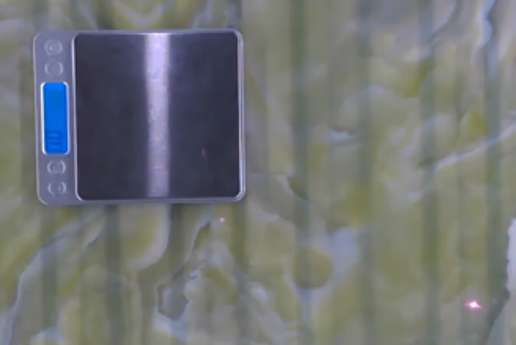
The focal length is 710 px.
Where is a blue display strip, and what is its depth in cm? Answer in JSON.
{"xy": [55, 90], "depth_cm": 43.3}
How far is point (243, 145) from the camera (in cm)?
43.3
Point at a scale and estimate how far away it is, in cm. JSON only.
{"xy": [139, 90], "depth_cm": 43.0}
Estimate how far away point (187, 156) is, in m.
0.432
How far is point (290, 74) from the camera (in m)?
0.446
